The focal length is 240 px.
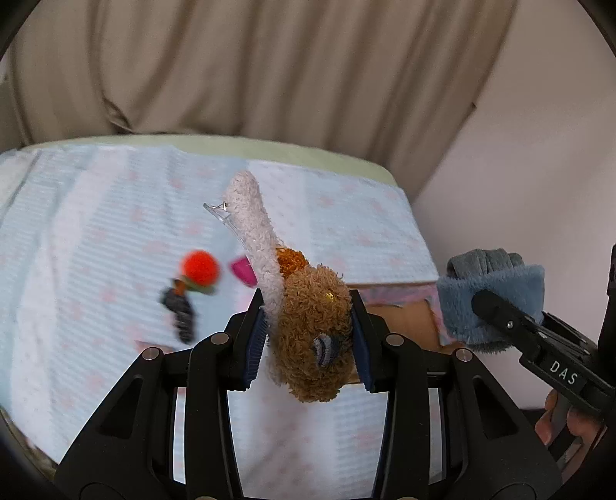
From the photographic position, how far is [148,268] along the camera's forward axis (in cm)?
41.0

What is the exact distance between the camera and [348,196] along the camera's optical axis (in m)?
0.730

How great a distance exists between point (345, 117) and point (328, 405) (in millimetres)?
853

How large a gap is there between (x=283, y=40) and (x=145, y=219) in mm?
632

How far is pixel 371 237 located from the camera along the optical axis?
64.0 centimetres

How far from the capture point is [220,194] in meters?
0.589

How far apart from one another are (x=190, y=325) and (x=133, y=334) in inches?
4.82

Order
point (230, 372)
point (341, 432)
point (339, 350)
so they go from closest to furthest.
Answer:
point (230, 372) → point (339, 350) → point (341, 432)

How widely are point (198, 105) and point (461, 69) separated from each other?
0.920 metres

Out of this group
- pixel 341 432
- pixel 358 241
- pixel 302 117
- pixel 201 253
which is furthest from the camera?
pixel 302 117

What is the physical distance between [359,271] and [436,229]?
0.522 m

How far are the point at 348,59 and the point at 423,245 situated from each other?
642 mm

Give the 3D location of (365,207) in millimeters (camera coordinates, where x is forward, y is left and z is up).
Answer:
(723, -179, 102)

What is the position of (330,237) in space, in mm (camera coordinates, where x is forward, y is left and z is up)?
(599, -57, 4)

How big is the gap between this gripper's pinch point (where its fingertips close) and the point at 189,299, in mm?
364

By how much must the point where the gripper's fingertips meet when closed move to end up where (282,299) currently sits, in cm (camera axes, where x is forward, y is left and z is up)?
(-4.0, 1.0, 1.1)

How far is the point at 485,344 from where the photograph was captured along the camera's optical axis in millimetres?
126

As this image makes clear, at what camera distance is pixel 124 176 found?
528 mm

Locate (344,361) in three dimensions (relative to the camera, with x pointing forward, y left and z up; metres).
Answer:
(0.090, -0.015, -0.052)

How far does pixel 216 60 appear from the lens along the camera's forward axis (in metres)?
0.516

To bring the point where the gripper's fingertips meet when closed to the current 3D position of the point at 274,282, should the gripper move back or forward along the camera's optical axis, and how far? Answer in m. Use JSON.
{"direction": "back", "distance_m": 0.040}

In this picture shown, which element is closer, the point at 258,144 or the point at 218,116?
the point at 218,116

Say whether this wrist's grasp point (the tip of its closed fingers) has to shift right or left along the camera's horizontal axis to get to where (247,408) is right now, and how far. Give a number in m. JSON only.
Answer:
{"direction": "left", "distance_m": 0.102}

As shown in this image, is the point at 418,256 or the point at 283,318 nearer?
the point at 283,318

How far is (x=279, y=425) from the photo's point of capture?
0.306 m

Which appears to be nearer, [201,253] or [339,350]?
[339,350]

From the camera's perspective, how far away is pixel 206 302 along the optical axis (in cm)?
41.3
